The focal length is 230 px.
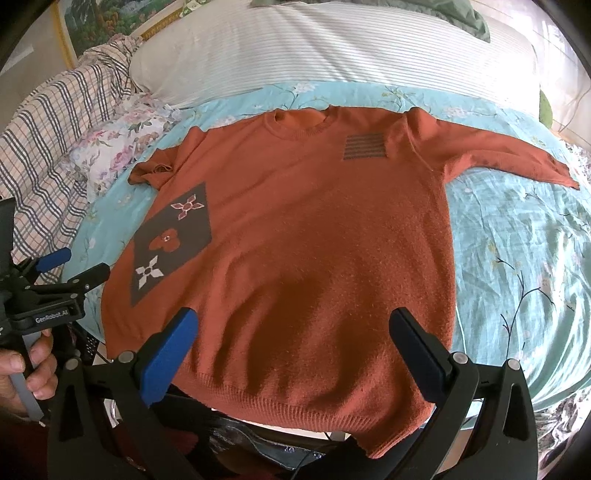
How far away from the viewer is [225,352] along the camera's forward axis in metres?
0.21

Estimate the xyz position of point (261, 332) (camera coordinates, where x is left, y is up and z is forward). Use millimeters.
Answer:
(30, -87, 209)

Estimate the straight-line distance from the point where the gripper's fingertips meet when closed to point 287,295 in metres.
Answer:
0.09

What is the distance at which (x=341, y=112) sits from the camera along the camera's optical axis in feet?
1.33

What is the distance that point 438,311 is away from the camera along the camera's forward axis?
0.16 metres

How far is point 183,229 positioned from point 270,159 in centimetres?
19.0

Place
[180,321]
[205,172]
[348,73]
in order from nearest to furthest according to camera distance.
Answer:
[180,321] < [205,172] < [348,73]

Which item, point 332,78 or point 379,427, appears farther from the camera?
point 332,78

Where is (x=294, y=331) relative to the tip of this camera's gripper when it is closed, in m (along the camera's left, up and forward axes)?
(-0.001, -0.043, 0.065)

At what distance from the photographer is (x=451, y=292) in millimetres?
163

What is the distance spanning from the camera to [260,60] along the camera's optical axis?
48.5cm

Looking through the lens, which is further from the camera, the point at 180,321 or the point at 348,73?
the point at 348,73

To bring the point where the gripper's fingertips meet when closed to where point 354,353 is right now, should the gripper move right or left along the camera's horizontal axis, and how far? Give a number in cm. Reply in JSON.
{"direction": "right", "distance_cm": 4.9}

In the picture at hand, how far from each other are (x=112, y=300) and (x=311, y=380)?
1.070ft

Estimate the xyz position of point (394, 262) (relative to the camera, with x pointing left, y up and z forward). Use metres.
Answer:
(-0.097, -0.018, 0.200)

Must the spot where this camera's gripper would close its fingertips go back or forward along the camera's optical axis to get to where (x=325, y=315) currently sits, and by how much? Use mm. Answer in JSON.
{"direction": "forward", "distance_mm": 63}

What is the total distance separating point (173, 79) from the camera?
548 millimetres

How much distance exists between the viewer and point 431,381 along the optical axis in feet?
0.20

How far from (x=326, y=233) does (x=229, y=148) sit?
0.31 meters

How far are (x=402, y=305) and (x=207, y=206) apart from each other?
308 millimetres

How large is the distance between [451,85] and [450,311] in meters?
0.63

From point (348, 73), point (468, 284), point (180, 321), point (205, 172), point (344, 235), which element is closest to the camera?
point (180, 321)

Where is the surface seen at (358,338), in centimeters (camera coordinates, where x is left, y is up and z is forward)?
(-5.4, -7.7, 16.9)

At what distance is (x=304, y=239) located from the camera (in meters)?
0.26

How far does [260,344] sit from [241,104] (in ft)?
2.00

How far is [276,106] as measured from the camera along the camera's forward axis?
1.626 feet

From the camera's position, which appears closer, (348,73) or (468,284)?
(468,284)
